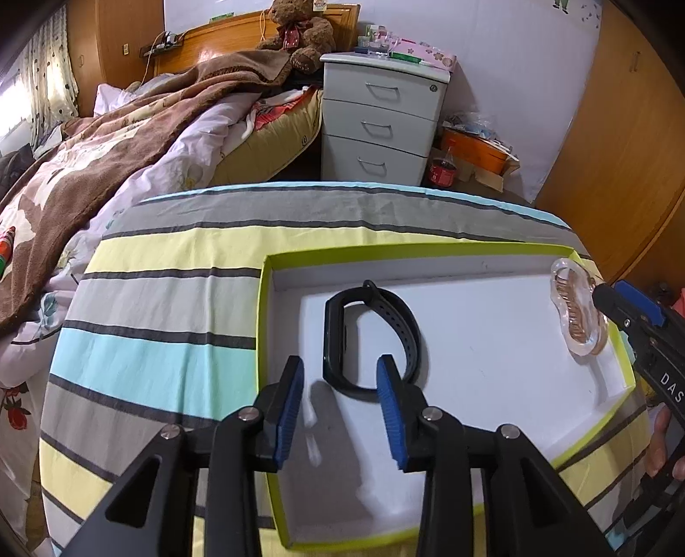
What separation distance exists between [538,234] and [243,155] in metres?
0.646

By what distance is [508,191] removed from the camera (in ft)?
3.774

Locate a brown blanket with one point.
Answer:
(127, 140)

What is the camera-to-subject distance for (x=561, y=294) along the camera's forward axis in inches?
6.90

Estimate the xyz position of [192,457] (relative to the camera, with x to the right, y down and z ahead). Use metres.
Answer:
(-0.046, 0.054, 0.058)

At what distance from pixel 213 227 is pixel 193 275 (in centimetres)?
5.1

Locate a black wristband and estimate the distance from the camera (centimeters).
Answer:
[403,317], 14.4 centimeters

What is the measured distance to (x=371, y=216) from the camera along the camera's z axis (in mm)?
222

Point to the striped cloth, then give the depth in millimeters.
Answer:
(170, 300), 158 millimeters

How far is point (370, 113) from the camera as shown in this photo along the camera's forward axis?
2.449 feet

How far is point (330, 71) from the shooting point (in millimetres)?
660

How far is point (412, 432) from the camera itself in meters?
0.070

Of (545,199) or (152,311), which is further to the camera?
(545,199)

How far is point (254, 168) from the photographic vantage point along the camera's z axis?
646 millimetres

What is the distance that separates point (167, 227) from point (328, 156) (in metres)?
0.836

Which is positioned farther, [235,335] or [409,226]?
[409,226]

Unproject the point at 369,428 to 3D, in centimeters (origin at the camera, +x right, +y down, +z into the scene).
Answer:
(1.4, 7.7, 12.1)

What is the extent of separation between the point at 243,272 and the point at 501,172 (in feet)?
3.787

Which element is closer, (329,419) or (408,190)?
(329,419)

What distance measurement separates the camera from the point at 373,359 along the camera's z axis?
144 mm
